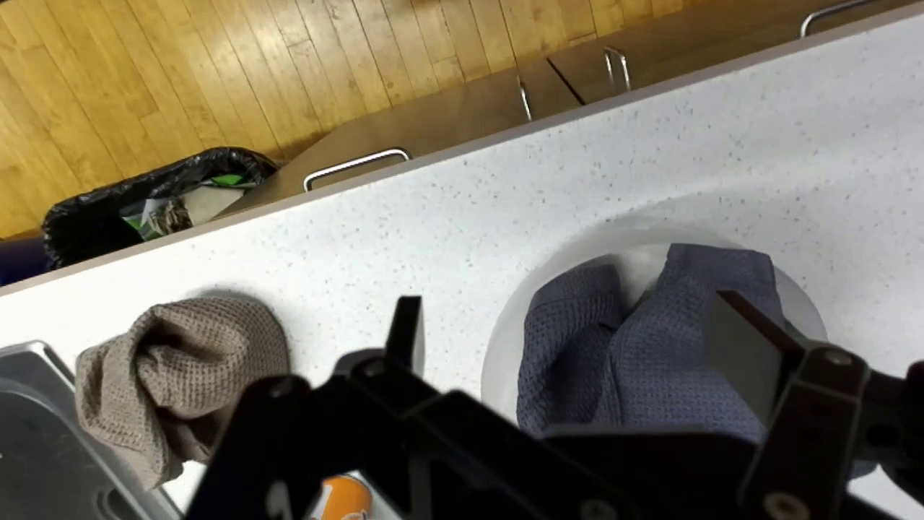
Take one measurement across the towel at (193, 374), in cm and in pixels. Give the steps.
Actual size ≈ 15.2 cm
Opposite edges: (96, 438), (276, 321)
Size in the image = √((276 − 96)² + (438 − 321)²) = 215 px
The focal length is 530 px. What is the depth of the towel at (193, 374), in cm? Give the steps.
Depth = focal length × actual size / size in the image = 530 × 15.2 / 215 = 37.5 cm
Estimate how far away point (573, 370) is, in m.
0.353
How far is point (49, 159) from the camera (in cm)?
131.9
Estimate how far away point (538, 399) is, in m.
0.334
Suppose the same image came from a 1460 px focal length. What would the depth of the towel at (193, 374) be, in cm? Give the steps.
Depth = focal length × actual size / size in the image = 1460 × 15.2 / 215 = 103.2 cm
